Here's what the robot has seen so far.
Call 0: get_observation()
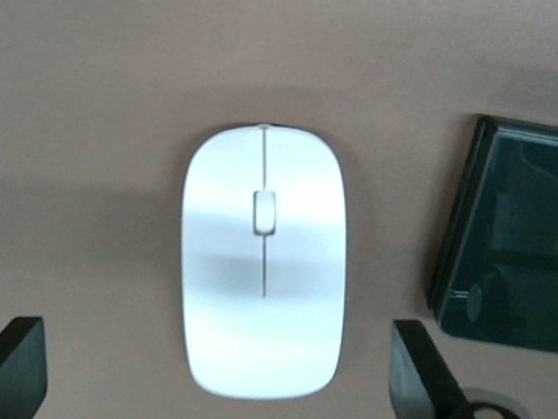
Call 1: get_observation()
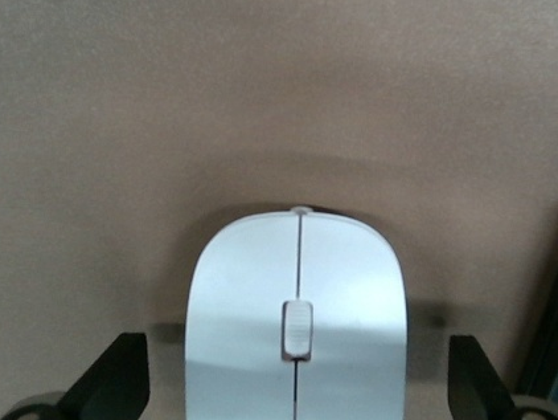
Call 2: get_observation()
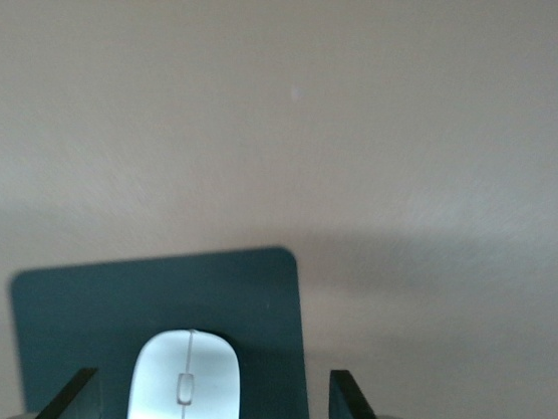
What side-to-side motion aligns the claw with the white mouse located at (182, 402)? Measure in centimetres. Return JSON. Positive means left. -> {"left_cm": 1.8}
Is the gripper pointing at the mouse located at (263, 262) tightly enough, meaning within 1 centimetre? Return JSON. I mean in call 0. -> {"result": false}
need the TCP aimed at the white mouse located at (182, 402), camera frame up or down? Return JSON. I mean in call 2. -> {"result": "down"}
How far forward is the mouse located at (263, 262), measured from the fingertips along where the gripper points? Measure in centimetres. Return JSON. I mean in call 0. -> {"result_cm": 3.5}
